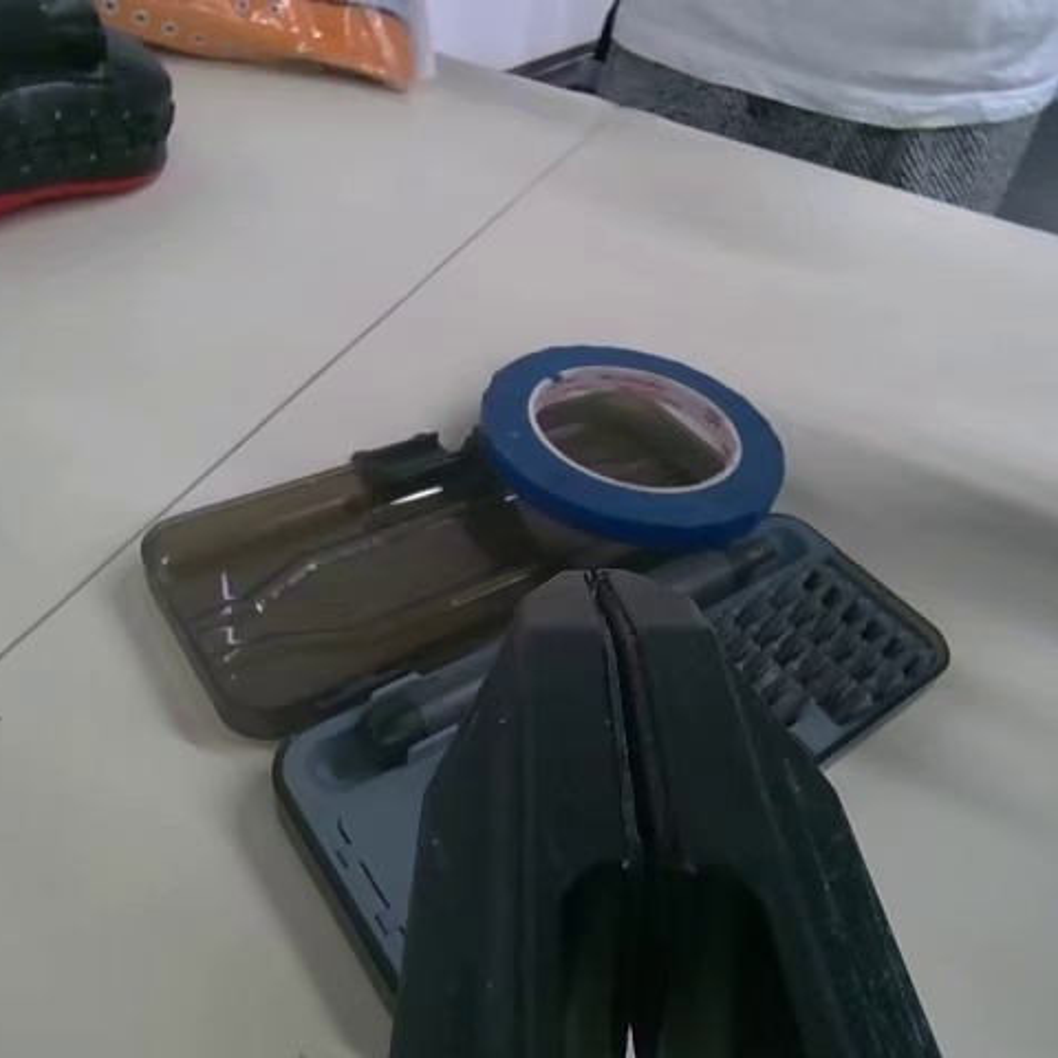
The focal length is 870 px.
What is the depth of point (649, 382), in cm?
34.7
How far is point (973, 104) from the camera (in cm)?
75.3
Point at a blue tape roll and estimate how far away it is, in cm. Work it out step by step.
Location: (713, 512)
Endpoints: (482, 409), (781, 484)
Apparent span = √((781 - 482)² + (484 - 409)²) = 308 px
True span ≈ 10.8 cm
Distance from the camera = focal length × true span / apparent span = 870 × 10.8 / 308 = 30.5 cm
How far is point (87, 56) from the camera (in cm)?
39.2
